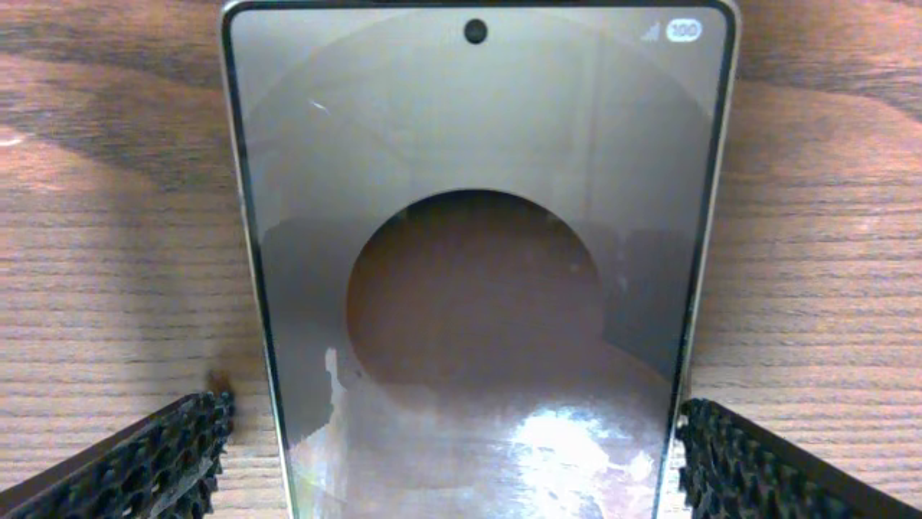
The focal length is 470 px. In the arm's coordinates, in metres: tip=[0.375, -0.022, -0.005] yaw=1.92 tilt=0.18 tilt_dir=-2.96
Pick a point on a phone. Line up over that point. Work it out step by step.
Phone: pixel (479, 139)
Where the gripper would land: (460, 426)
Offset right in the picture ~ 0.002 m
Offset up in the picture ~ 0.057 m
Picture right, in the arm's axes = (cos(yaw), sin(yaw)) = (cos(1.92), sin(1.92)) = (-0.342, 0.940)
Picture up, in the arm's axes = (-sin(yaw), cos(yaw)) = (-0.940, -0.342)
Move = offset right * picture right + offset up * picture up = 0.002 * (-0.342, 0.940) + 0.057 * (-0.940, -0.342) = (-0.054, -0.018) m
Goal = tip + move = (0.375, -0.022) + (-0.054, -0.018) = (0.321, -0.040) m
Length of the move = sqrt((-0.054)**2 + (-0.018)**2) = 0.057 m
Already lined up (within 0.02 m)? 0.057 >= 0.02, so no
